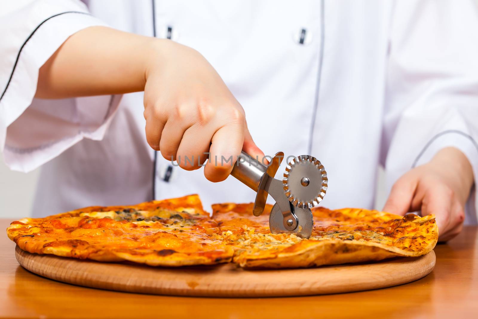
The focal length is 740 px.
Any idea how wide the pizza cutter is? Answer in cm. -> 6.0 cm
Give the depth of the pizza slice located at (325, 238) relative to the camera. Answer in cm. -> 54.7 cm
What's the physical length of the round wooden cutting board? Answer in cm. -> 26.8 cm
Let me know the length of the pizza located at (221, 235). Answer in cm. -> 31.8 cm
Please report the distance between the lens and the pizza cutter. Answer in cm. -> 54.7 cm
